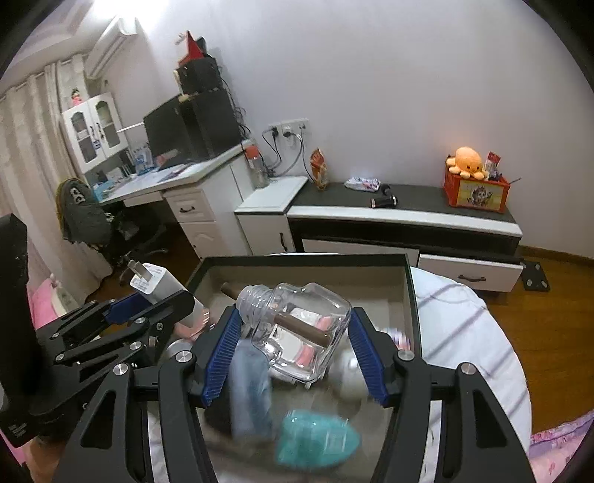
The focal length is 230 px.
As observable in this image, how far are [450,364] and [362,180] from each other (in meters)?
1.147

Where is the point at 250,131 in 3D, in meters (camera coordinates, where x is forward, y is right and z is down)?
(1.251, -0.262, -0.760)

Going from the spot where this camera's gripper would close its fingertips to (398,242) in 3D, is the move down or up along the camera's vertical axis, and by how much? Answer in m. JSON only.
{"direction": "up", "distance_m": 0.094}

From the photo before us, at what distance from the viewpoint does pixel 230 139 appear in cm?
115.1

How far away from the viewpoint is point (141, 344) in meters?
0.085

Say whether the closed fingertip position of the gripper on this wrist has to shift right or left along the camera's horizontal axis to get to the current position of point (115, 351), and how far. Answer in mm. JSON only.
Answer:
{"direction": "left", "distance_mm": 87}

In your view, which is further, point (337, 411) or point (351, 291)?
point (351, 291)

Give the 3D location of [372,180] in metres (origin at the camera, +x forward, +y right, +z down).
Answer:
(1.163, 0.436, -0.411)

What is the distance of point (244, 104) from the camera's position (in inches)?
44.59

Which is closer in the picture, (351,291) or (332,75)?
(351,291)

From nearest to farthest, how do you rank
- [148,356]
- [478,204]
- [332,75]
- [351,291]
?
[148,356] < [351,291] < [478,204] < [332,75]

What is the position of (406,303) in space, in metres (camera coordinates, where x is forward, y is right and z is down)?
(0.232, 0.128, 0.055)

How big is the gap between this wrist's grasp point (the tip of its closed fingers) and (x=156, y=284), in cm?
9.2

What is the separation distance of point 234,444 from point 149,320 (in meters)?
0.156

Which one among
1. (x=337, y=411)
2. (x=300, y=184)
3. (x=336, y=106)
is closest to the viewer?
(x=337, y=411)

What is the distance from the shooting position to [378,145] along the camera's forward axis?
1049 mm

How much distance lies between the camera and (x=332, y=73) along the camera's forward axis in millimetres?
864

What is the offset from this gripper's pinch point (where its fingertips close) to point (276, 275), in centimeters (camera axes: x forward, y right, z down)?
(17.2, -2.2, -0.9)

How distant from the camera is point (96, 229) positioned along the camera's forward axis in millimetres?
1133

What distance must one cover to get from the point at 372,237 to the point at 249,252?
73.0cm

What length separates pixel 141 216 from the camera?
5.180 ft

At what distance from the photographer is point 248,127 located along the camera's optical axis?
1.239 m

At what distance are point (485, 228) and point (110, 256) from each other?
2.472 m

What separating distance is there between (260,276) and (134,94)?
216.5 cm

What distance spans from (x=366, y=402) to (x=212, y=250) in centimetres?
121.7

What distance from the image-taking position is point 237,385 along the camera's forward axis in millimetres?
155

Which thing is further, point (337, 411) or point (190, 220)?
point (190, 220)
